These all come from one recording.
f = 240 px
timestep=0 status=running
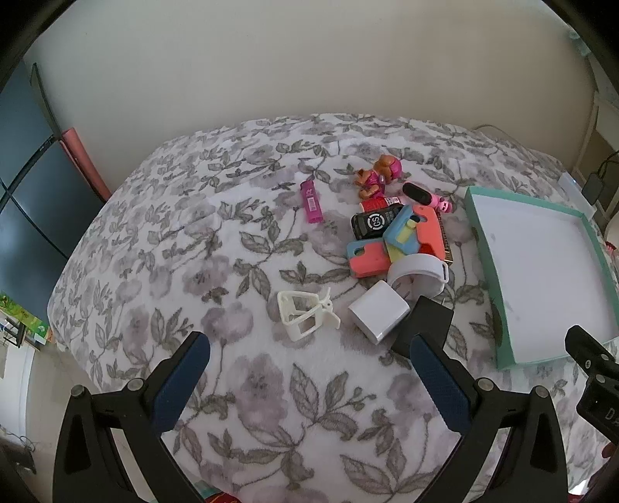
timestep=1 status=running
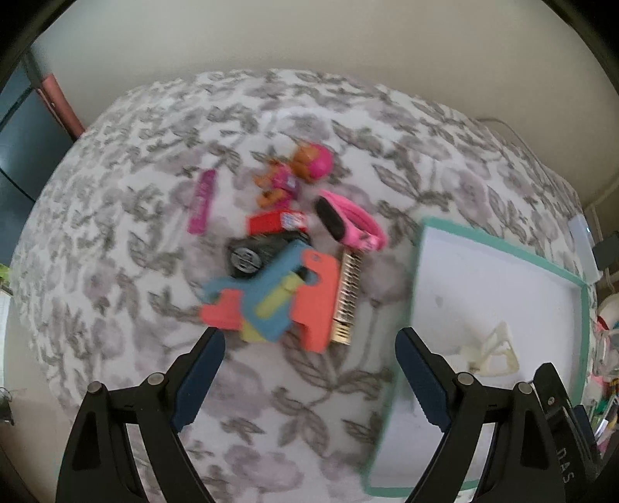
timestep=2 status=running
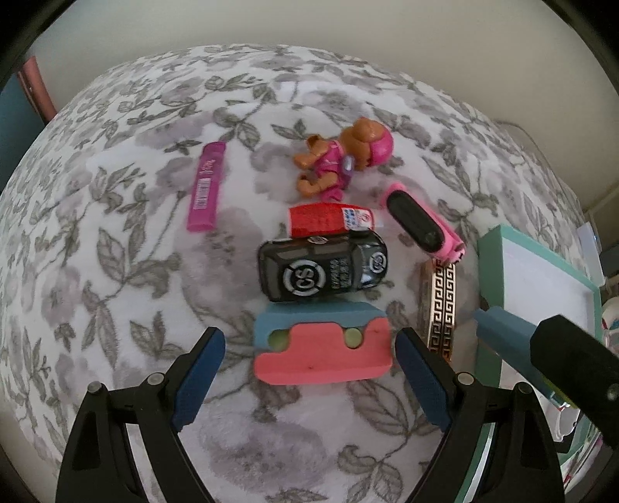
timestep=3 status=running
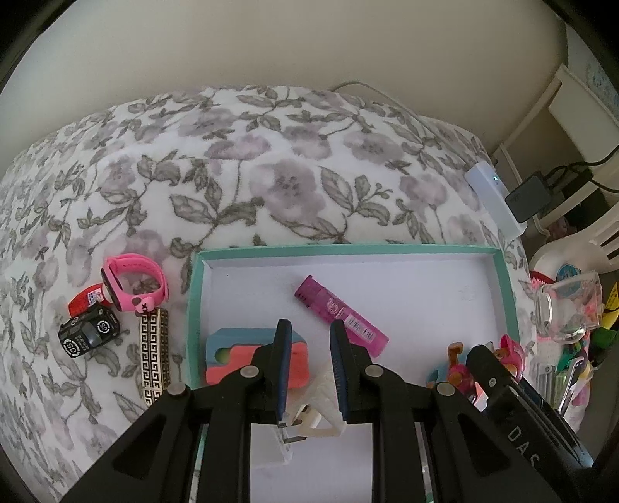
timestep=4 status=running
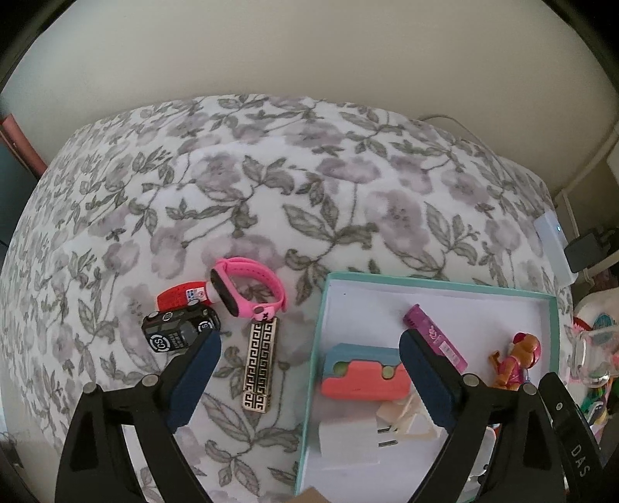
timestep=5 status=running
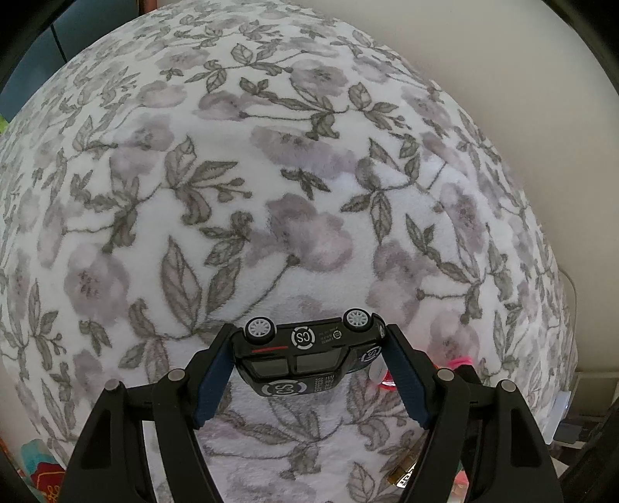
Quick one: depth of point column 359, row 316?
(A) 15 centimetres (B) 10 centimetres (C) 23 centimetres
B
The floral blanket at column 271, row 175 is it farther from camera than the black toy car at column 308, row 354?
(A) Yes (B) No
A
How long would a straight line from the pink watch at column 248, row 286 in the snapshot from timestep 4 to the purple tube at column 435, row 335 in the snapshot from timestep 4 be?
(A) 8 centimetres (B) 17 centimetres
B
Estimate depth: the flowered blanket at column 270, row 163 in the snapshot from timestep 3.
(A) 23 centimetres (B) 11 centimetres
A
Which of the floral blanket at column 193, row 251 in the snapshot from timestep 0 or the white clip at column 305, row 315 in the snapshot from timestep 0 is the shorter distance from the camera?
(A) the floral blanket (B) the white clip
B
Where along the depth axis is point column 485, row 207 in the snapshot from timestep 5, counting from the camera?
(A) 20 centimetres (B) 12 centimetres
A
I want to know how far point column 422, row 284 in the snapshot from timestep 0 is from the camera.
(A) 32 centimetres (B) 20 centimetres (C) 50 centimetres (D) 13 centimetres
B
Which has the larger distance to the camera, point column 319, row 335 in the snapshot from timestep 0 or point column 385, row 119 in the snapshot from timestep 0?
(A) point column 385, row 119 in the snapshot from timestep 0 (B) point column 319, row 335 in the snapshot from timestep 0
A
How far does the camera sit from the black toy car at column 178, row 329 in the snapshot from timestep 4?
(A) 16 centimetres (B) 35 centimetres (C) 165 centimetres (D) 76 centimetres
A
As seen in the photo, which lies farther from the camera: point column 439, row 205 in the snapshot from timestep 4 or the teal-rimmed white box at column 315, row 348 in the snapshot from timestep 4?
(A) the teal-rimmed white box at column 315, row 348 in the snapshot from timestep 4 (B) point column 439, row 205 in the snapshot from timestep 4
B
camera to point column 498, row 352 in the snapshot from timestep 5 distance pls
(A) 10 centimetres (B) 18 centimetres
B
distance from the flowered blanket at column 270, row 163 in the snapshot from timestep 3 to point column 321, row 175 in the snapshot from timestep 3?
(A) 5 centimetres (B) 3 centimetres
A
